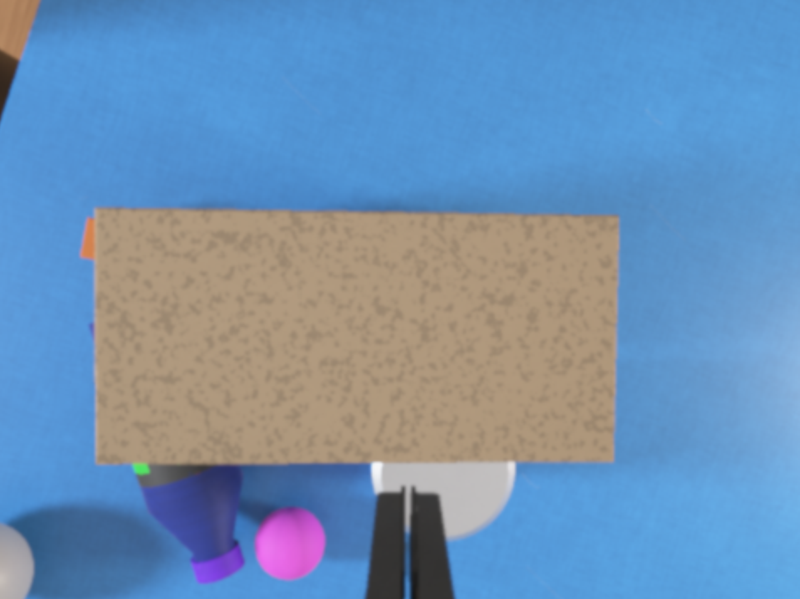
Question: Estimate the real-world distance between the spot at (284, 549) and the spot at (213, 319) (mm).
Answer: 257

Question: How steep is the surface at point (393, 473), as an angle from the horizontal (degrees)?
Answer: 0

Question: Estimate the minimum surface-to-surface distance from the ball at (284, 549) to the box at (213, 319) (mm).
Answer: 92

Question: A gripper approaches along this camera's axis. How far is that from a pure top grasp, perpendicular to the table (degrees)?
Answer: 5

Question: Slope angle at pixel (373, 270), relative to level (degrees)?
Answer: 0

